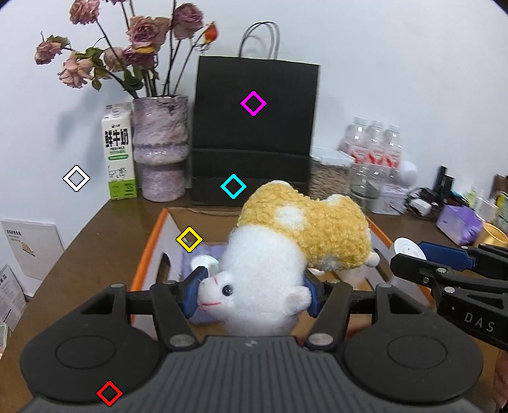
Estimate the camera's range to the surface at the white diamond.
59.3cm
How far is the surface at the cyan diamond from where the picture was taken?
52.1cm
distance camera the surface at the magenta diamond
44.9cm
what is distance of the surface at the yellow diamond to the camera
38.3cm
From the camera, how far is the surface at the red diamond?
3.3cm
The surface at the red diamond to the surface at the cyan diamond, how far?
49.7cm
